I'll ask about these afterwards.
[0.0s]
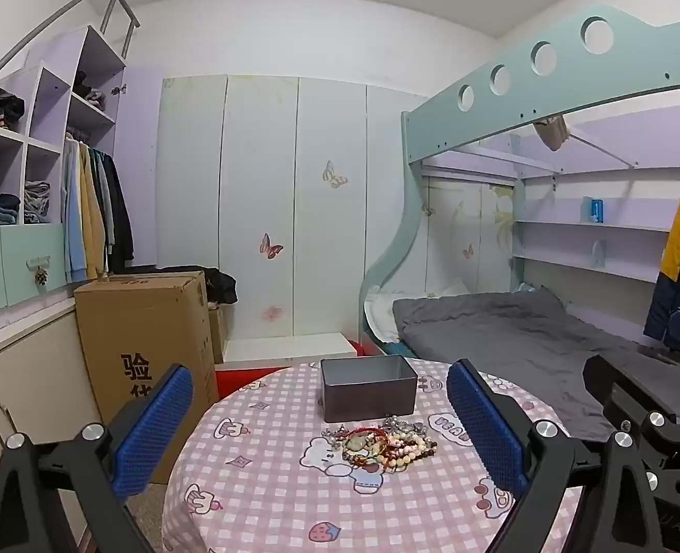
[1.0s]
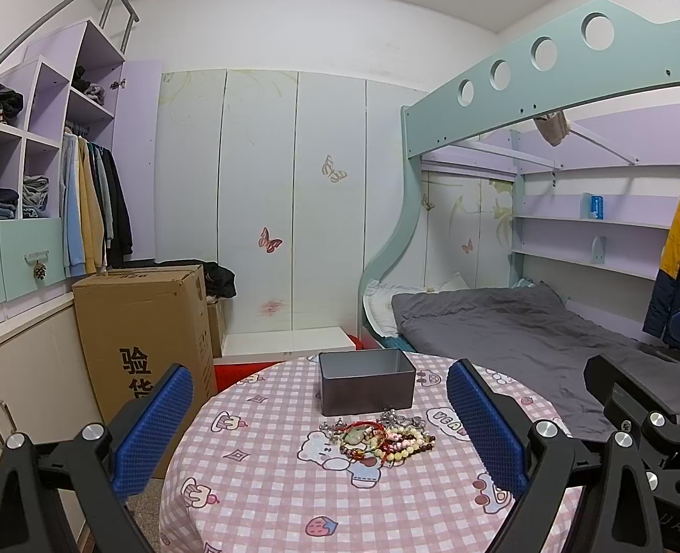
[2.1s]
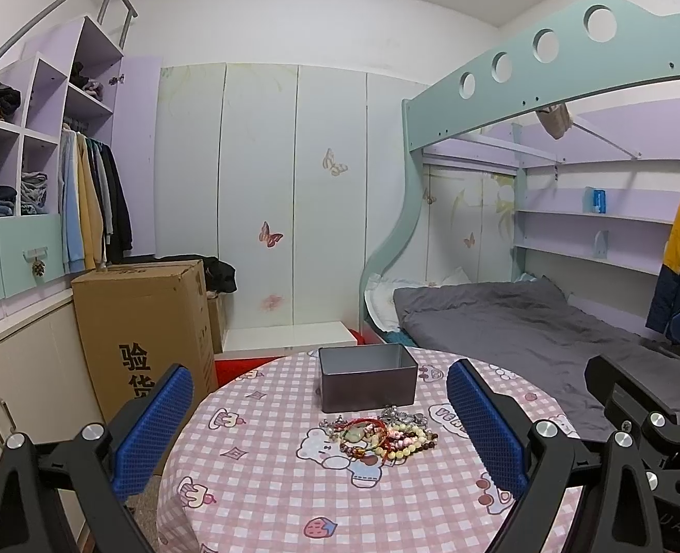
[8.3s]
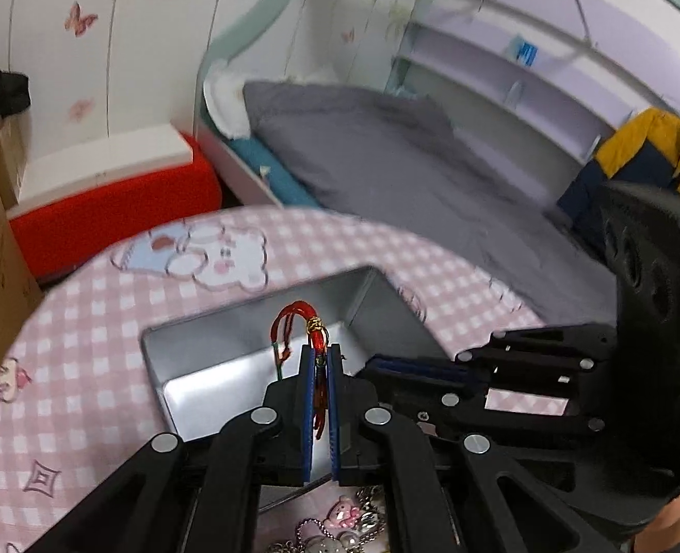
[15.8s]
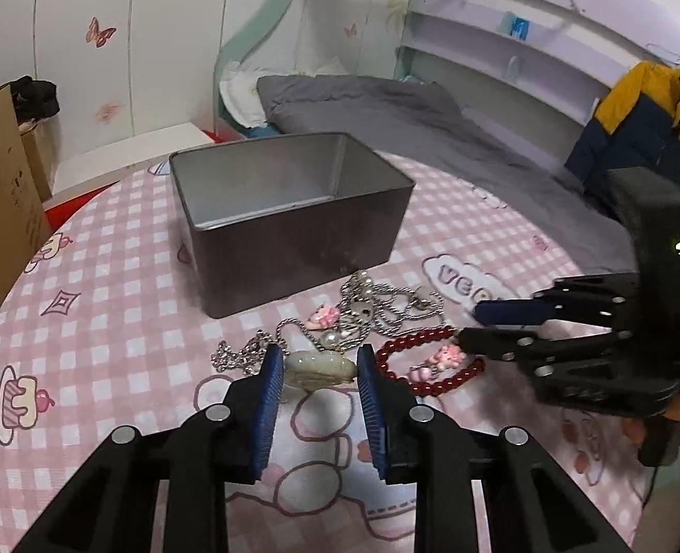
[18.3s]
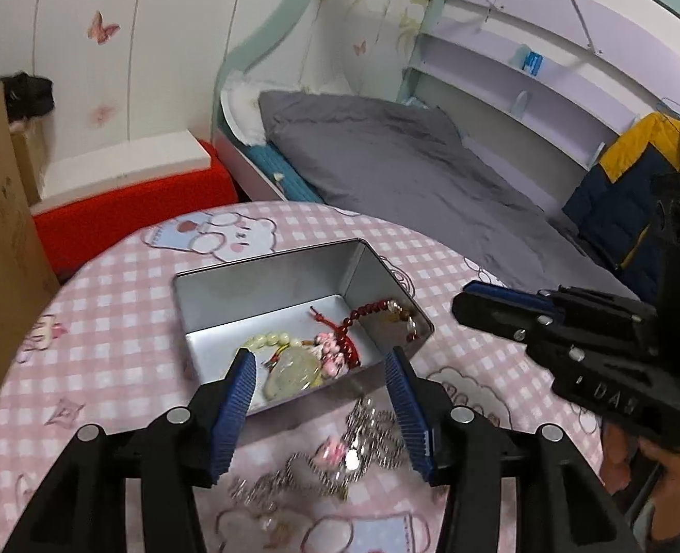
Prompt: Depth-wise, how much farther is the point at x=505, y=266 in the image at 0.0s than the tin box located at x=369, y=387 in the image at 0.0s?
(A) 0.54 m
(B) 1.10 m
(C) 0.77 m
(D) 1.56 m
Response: D

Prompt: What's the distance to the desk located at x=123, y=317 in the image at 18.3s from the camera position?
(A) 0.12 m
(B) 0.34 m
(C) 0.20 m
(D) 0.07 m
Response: C

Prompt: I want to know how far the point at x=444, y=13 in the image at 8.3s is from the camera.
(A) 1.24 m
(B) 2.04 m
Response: A

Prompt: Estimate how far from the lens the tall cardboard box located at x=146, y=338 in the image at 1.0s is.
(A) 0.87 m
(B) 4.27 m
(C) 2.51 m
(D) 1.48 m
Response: A

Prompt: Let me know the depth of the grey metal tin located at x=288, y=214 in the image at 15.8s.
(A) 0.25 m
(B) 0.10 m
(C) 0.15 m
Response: C

